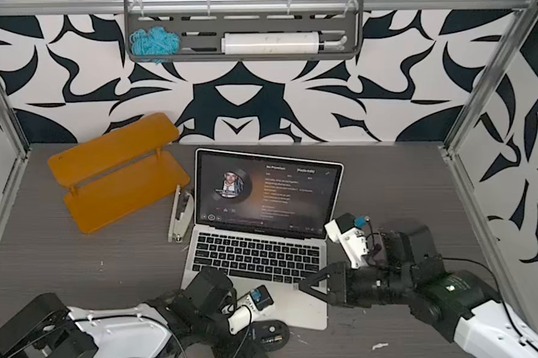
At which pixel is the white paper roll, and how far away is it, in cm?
(296, 45), 91.5 cm
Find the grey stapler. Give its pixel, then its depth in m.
(183, 202), 1.076 m
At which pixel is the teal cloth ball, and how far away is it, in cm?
(157, 44), 92.2 cm
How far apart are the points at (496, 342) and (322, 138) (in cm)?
81.6
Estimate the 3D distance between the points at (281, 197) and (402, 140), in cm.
50.9
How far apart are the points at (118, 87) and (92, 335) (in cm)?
75.8
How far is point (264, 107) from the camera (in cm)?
116.5
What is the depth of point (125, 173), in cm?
113.8
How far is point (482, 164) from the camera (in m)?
1.147
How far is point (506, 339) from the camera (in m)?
0.505
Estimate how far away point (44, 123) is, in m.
1.207
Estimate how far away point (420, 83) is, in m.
1.116
